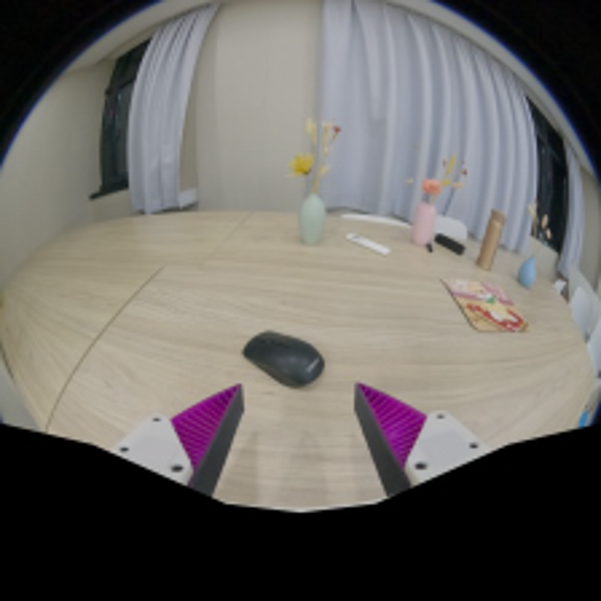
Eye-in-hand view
| camera range to point (344,224) | 81.8 cm. |
| distance from camera to point (406,398) | 26.0 cm. |
| which nearer point (191,317) or point (272,250) | Point (191,317). |
| deeper of point (283,272) and point (175,240) | Point (175,240). |
| depth to point (146,197) | 101.3 cm. |
| measured distance point (191,317) to point (146,197) | 112.7 cm. |
